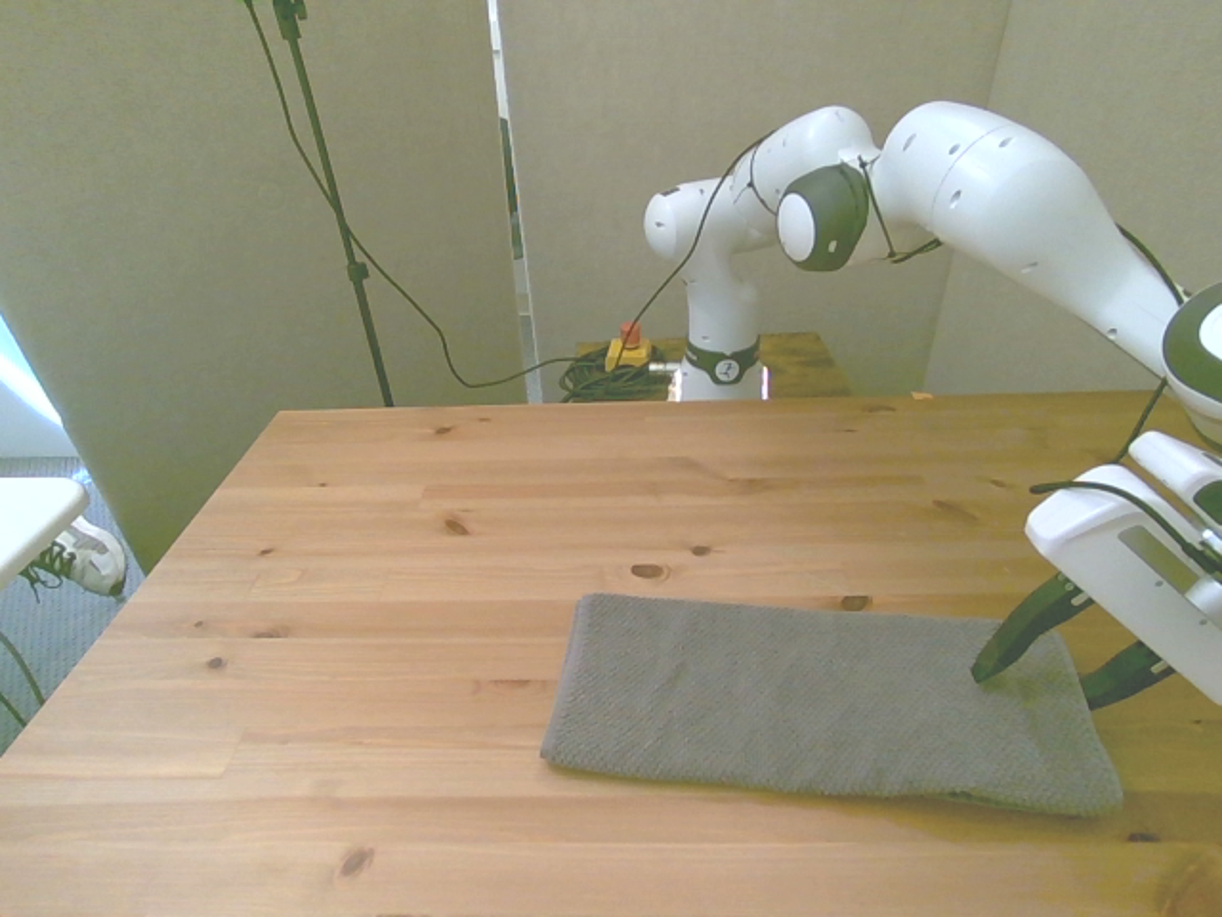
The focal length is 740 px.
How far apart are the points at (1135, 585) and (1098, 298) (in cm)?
28.0
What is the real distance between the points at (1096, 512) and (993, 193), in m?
0.298
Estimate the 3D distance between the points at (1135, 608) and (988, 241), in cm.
32.1
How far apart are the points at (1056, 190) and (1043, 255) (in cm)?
5.2
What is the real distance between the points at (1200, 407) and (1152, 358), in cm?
13.2
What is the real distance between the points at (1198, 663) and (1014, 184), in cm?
38.3
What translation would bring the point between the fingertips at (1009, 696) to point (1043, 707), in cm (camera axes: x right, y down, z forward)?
3.1, 1.1, 0.9
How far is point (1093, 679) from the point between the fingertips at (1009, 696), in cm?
5.9
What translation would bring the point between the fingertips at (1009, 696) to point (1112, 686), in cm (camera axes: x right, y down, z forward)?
5.9, -1.5, -2.6
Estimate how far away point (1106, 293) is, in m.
0.633
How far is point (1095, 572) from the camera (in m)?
0.481
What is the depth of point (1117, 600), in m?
0.487
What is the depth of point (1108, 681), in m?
0.527
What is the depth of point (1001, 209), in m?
0.616
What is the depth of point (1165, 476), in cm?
45.0
